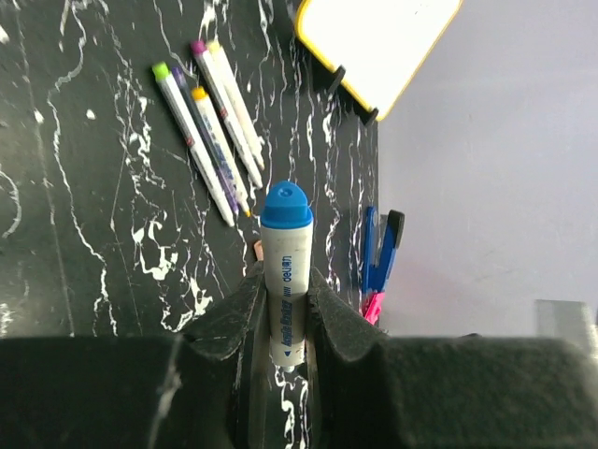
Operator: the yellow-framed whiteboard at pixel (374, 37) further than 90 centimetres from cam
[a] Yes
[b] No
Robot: [b] No
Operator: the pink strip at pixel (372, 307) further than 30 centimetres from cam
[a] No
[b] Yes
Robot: [b] Yes
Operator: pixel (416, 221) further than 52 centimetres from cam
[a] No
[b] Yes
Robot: [b] Yes
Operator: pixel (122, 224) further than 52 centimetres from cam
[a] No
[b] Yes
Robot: [a] No
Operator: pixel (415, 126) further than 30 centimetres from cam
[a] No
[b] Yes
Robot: [b] Yes
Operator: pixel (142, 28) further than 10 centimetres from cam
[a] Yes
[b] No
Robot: [a] Yes
